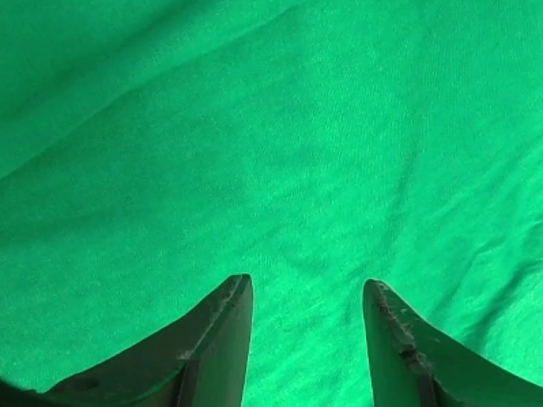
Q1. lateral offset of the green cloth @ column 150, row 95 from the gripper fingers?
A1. 1.9 inches to the left

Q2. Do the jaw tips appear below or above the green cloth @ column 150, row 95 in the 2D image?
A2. below

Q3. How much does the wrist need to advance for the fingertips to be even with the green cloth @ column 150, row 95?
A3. approximately 2.0 inches

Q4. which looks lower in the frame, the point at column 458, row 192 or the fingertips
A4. the fingertips

